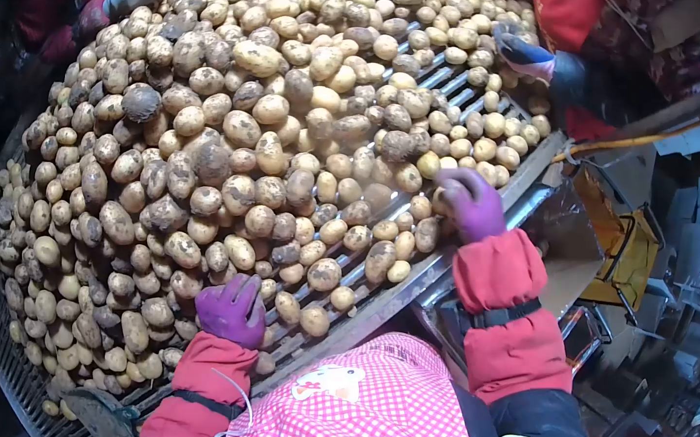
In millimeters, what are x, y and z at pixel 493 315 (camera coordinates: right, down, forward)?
(173, 119, 322)

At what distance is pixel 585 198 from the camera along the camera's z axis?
66.5 cm

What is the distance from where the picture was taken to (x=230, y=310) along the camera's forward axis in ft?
1.308

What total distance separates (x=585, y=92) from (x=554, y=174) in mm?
173

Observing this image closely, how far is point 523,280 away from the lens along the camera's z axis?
1.016 feet

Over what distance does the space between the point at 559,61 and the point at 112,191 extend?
30.29 inches

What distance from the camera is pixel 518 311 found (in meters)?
0.308

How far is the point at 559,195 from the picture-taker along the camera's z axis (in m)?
0.502

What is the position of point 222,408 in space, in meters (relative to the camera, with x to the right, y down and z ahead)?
(-0.176, 0.270, 0.334)

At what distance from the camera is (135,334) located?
393 millimetres

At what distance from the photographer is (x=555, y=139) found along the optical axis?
0.484 m

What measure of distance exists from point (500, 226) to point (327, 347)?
1.011 ft

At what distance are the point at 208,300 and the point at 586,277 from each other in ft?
2.456

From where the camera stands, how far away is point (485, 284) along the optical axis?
1.070 ft

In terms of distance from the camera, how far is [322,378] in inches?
10.46

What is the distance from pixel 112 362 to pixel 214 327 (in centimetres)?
27.7

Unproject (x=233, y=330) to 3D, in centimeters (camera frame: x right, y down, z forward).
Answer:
(-16.9, 16.5, 39.5)

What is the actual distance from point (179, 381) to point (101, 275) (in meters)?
0.228
